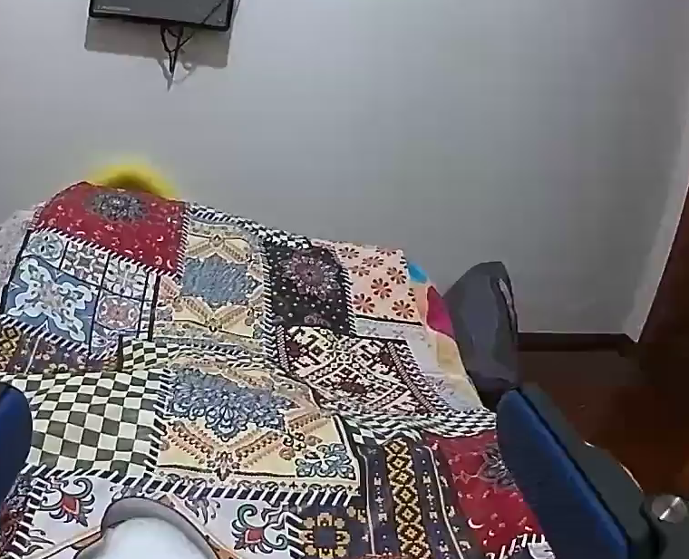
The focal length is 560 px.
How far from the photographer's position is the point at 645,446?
1754 millimetres

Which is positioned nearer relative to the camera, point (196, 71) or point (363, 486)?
point (363, 486)

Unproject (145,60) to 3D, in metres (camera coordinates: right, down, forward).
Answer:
(-0.552, -0.618, 1.411)

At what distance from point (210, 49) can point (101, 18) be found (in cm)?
33.3

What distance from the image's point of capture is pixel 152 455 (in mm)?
423

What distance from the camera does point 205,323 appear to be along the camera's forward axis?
779mm

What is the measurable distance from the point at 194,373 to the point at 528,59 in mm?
1614

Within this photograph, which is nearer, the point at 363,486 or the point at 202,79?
the point at 363,486

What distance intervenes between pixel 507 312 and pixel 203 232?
1.17 metres

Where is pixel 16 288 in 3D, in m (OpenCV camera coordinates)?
(-0.423, 0.019, 0.635)

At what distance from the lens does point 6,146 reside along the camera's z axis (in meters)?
1.39

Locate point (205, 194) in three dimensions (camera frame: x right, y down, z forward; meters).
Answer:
(-0.416, -0.255, 1.621)

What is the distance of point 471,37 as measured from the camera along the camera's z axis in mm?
1619

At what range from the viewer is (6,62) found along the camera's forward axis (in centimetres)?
129.5

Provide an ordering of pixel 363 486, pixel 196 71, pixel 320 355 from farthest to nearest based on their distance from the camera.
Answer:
1. pixel 196 71
2. pixel 320 355
3. pixel 363 486

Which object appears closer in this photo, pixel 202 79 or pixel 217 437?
pixel 217 437

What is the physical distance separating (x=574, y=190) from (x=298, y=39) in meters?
1.15

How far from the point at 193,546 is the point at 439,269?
5.442 feet

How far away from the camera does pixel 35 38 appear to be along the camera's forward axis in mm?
1293

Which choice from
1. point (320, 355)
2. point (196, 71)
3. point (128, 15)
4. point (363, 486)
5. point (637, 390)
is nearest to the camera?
point (363, 486)

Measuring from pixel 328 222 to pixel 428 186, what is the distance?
34.9 centimetres

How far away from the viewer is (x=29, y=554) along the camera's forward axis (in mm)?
298

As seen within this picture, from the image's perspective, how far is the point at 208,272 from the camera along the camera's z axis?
2.845 ft
